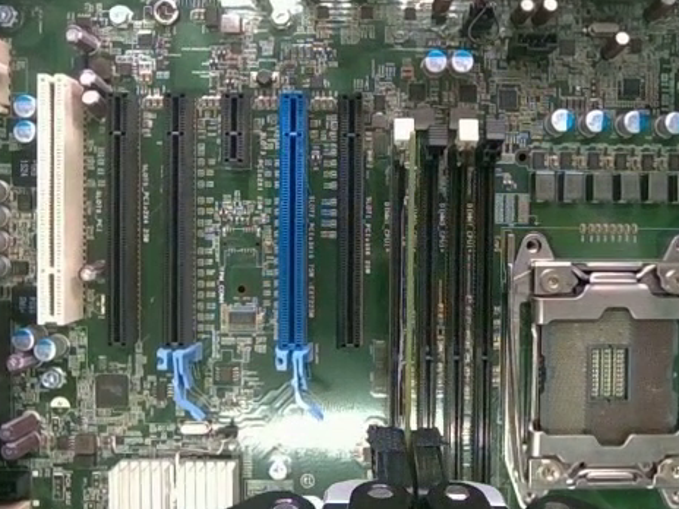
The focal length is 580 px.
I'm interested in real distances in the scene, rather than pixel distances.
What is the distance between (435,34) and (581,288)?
0.107 m

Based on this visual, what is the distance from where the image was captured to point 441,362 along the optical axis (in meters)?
0.210

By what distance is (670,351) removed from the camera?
206 millimetres

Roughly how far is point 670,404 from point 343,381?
122mm

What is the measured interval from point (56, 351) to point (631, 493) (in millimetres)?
217

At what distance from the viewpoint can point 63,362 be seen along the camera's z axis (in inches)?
8.62

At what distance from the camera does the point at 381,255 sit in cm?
21.1

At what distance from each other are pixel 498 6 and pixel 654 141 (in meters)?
0.077

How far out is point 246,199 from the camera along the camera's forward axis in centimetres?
21.3

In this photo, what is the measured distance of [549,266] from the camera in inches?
8.05

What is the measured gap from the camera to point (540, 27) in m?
0.203

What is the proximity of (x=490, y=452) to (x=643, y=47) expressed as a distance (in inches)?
6.33

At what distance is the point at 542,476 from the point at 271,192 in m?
0.143

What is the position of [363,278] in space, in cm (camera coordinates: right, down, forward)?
(0.9, 0.9, 21.1)

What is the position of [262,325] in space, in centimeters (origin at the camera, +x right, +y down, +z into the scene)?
(-2.8, 2.6, 21.5)

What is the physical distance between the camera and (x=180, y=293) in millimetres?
211

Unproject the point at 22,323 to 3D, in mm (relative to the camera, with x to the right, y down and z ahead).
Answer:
(-114, 25, 216)

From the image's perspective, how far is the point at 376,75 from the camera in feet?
0.683
